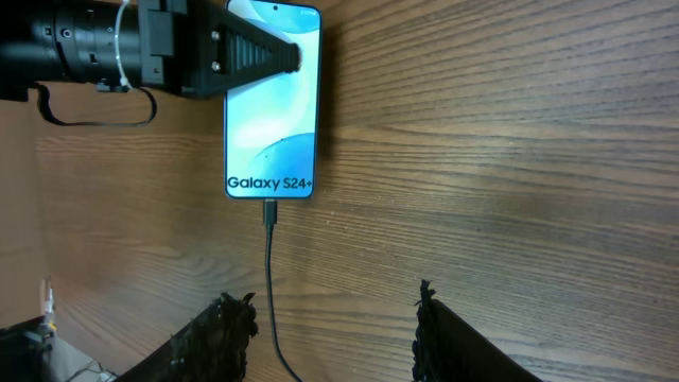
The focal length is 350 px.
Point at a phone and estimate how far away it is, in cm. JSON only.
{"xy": [272, 105], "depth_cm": 27.8}
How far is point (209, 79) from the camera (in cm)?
24.5
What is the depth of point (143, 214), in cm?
51.7
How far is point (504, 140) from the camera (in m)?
0.258
